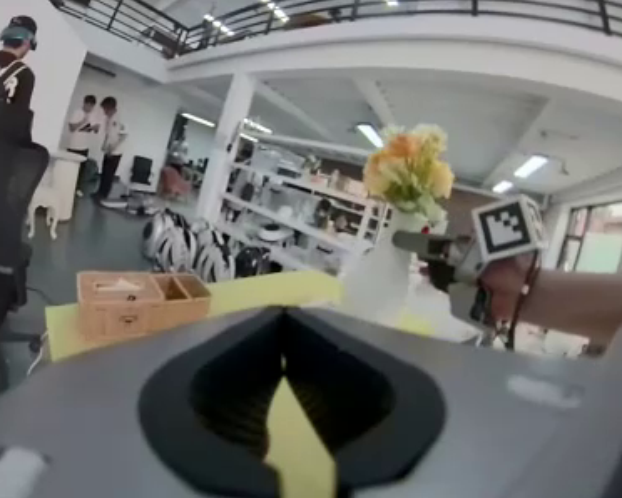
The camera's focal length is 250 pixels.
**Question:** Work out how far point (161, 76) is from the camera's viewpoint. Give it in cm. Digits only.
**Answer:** 363.4

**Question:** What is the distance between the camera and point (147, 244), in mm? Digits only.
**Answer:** 2335

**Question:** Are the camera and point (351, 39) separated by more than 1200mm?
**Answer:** Yes

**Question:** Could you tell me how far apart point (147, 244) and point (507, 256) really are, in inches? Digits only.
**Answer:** 111.0

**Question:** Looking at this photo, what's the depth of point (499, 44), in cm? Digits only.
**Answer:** 141.3

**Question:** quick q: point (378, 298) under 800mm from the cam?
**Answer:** Yes

